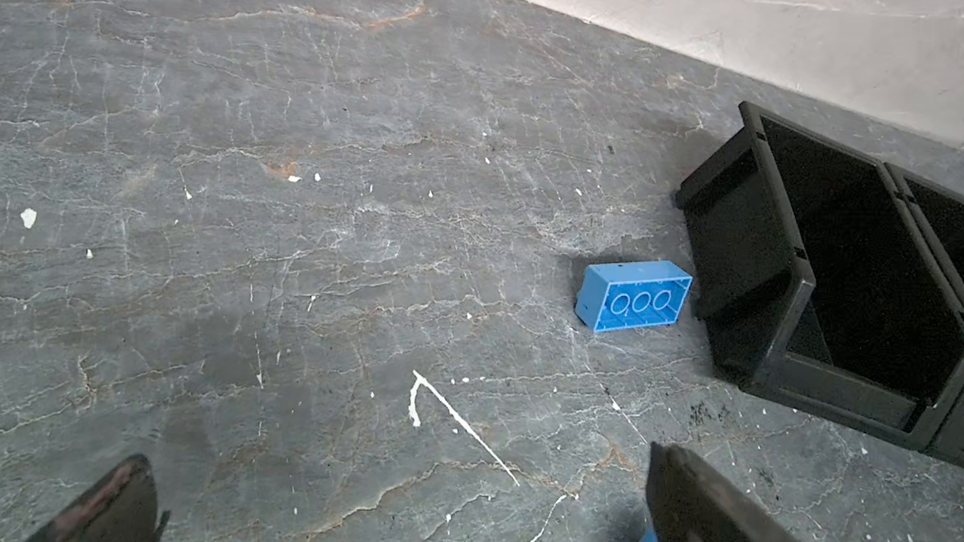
Operator: If each object's y is its pixel distance from the top edge of the image, which is nearer zero, the blue lego at (630, 295) or the white scratch at (419, 384)?
A. the blue lego
B. the white scratch
Robot: A. the blue lego
Operator: To move the blue lego at (630, 295) toward the middle of the image, do I slide it right or left?
A. right
B. left
Robot: B. left
Operator: Were the blue lego at (630, 295) dragged directly toward the gripper, would it drift right or left in this view?
A. left
B. right
Robot: A. left
Operator: Scanning sideways across the image, starting from which edge, left or right, would the black bin at (841, 327) turn up sooner?
A. left
B. right
Robot: B. right
Operator: A scanner reads this picture one horizontal line at a time, beginning with the top line. Which of the white scratch at (419, 384) or the blue lego at (630, 295) does it reach first?
A. the blue lego
B. the white scratch
Robot: A. the blue lego
